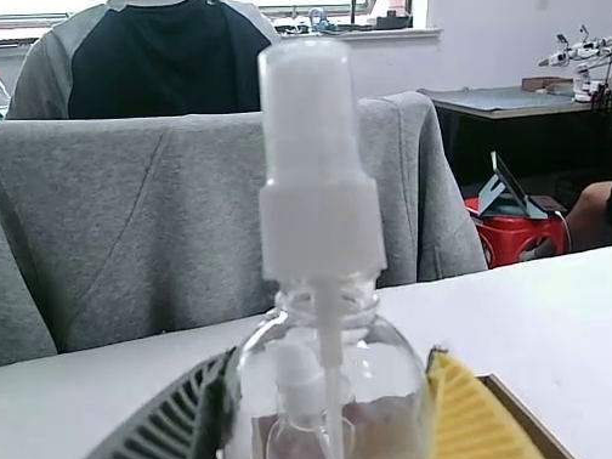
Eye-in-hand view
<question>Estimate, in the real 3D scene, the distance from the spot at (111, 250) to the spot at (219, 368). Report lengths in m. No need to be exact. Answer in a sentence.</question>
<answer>A straight line from the spot at (111, 250) to the spot at (219, 368) would be 0.38 meters long.</answer>
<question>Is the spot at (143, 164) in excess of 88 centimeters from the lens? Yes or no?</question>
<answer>No.</answer>
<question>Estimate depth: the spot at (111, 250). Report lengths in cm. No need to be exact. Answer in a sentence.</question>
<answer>From the lens, the spot at (111, 250) is about 46 centimeters away.</answer>
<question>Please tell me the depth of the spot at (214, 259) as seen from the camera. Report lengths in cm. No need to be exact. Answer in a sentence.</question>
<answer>The spot at (214, 259) appears at a camera distance of 48 centimeters.</answer>
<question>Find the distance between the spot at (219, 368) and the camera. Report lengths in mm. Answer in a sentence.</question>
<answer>The spot at (219, 368) has a depth from the camera of 113 millimeters.</answer>
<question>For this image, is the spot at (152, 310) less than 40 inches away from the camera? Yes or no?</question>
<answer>Yes.</answer>
